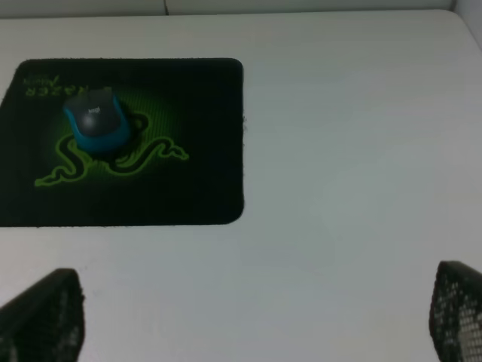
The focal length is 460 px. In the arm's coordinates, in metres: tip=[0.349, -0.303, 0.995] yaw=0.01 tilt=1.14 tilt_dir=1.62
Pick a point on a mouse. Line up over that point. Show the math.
Mouse: pixel (96, 121)
Going straight down, the gripper lands: below the image
Error right in the image ≈ -0.149 m
Error up in the image ≈ 0.293 m
Image right, in the arm's axes = (cos(yaw), sin(yaw)) = (cos(0.01), sin(0.01)) = (1.000, 0.010)
Image up, in the arm's axes = (-sin(yaw), cos(yaw)) = (-0.010, 1.000)
Move = error right * image right + error up * image up = -0.149 * (1.000, 0.010) + 0.293 * (-0.010, 1.000) = (-0.152, 0.292) m
New position = tip + move = (0.349, -0.303) + (-0.152, 0.292) = (0.197, -0.011) m
Distance to move = sqrt((-0.152)^2 + 0.292^2) = 0.329 m
Lined up before moving (within 0.02 m)? 0.329 >= 0.02, so no
